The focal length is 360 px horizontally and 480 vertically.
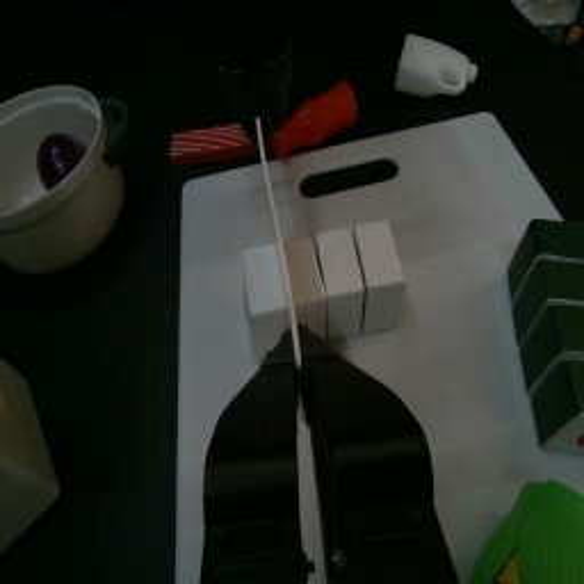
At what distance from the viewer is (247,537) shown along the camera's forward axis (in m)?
0.071

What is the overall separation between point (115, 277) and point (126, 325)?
0.039m

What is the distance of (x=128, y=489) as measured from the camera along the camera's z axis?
203 mm

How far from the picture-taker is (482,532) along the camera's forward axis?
17.8 centimetres

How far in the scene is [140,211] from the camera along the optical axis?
30.4cm

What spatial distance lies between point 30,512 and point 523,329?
11.41 inches

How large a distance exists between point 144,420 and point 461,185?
267mm

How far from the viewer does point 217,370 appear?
231 mm

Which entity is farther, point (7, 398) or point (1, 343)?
point (1, 343)

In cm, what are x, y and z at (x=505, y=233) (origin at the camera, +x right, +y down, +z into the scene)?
(15.6, -3.3, 26.1)

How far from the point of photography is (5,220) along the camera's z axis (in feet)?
0.769

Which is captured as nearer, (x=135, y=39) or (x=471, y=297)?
(x=471, y=297)

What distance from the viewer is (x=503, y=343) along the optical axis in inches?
8.76

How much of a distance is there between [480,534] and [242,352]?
153mm

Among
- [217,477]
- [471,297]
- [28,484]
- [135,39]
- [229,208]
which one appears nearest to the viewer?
[217,477]

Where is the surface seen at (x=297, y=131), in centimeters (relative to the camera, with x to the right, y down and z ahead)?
(0.4, -10.6, 30.8)

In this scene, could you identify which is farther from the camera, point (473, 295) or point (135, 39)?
point (135, 39)

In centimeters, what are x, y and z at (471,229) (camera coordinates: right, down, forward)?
(13.3, -3.6, 26.5)

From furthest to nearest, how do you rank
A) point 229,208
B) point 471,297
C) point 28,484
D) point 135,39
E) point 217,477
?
point 135,39 → point 229,208 → point 471,297 → point 28,484 → point 217,477

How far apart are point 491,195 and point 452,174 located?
0.105ft

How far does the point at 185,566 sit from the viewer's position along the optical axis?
18.3 cm

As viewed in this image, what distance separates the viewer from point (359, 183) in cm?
29.6

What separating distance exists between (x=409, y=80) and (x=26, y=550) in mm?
392
